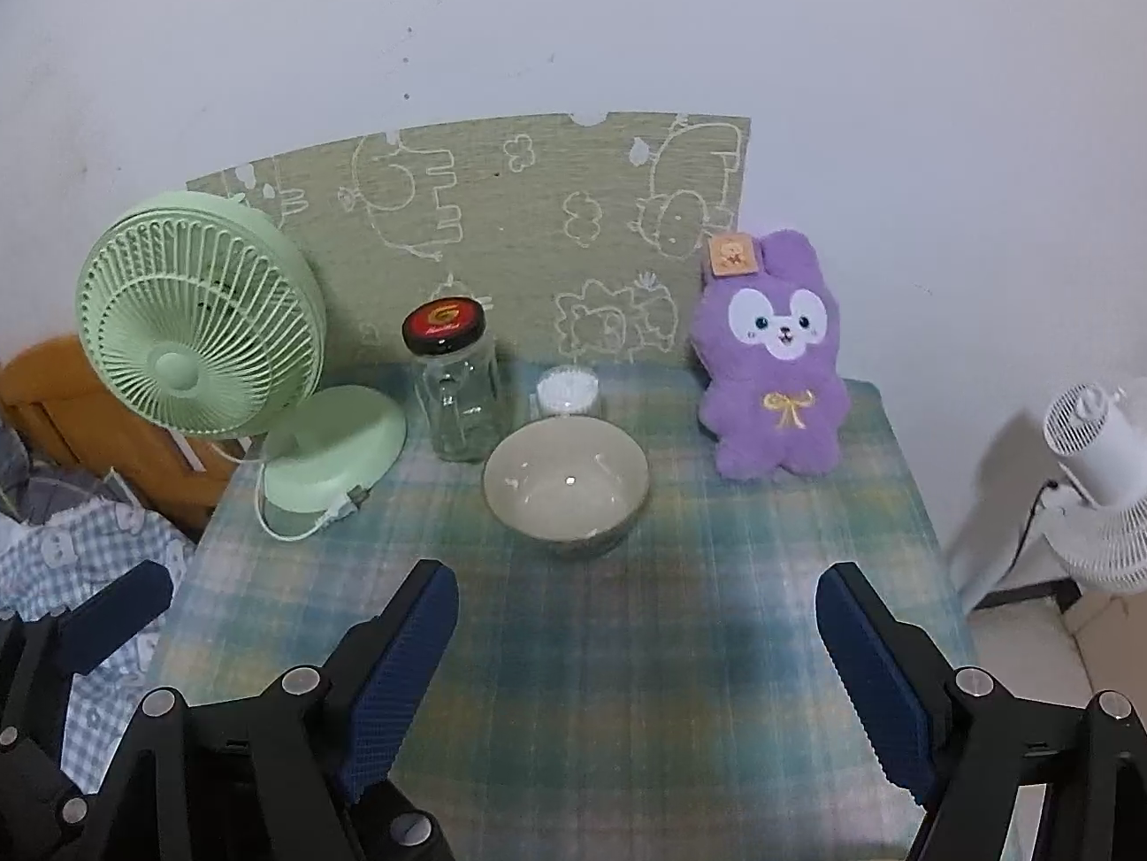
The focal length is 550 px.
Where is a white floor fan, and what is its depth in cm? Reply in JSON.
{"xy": [1093, 526], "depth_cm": 49.5}
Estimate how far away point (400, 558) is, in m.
0.421
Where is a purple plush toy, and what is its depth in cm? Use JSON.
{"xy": [774, 406], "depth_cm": 45.2}
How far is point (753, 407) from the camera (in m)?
0.455
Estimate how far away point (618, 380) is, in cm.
57.9
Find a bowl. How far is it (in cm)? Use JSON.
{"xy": [568, 482], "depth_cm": 44.4}
